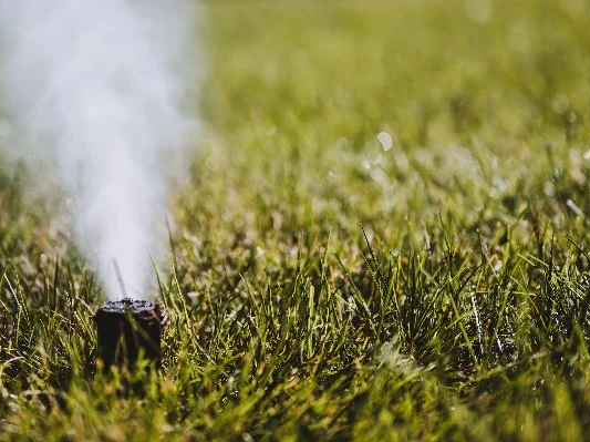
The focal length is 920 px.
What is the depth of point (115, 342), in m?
0.60
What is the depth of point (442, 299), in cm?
68.5
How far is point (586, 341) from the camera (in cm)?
65.0
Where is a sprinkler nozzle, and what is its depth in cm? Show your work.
Pixel: (130, 332)
Edge pixels: (100, 349), (165, 311)
Apparent span = sqrt((165 - 100)**2 + (349 - 311)**2) = 75 px
Real span ~ 4.9 cm
Distance = focal length * real span / apparent span = 920 * 4.9 / 75 = 60.1 cm
